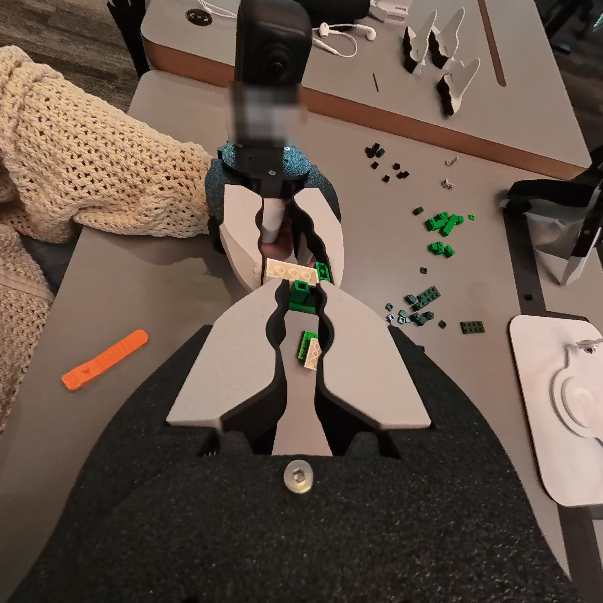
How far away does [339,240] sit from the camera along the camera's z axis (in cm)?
17.7

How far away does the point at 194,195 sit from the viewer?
0.802 feet

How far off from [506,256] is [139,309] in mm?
505

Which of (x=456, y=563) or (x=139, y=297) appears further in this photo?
(x=139, y=297)

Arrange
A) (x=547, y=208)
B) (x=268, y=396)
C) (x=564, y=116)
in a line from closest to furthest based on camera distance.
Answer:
(x=268, y=396)
(x=547, y=208)
(x=564, y=116)

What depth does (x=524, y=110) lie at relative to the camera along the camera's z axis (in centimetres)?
46.3

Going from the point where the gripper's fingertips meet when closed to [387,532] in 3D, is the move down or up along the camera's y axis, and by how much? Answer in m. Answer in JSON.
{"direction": "down", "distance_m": 0.048}

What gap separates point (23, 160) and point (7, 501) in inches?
11.54

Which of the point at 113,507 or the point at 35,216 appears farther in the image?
the point at 35,216

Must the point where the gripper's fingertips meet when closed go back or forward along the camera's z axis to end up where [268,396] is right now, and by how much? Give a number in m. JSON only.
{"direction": "back", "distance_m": 0.074}

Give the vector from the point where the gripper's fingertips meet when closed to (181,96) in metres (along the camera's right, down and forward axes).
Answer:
(-0.163, -0.268, 0.200)

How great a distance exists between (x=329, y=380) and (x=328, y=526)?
0.034 m

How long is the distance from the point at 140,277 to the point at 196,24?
36.4cm

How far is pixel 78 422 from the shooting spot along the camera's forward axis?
0.222 metres

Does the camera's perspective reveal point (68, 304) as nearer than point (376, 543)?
No

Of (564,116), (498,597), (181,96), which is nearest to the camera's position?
(498,597)

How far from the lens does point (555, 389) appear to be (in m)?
0.329

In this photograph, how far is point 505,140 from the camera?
1.391 ft

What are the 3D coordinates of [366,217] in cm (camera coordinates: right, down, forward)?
(9.1, -11.8, 35.5)

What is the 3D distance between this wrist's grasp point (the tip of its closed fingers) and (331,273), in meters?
0.030

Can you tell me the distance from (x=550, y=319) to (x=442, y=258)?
0.589 ft

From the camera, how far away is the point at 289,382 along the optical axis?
270mm

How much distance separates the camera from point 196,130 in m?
0.334

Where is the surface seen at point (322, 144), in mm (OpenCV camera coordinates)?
(31, -233, 376)

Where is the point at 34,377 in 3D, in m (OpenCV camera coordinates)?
(-0.237, 0.067, 0.225)

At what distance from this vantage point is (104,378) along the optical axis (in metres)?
0.236

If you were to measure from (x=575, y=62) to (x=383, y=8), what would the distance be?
3.126 m
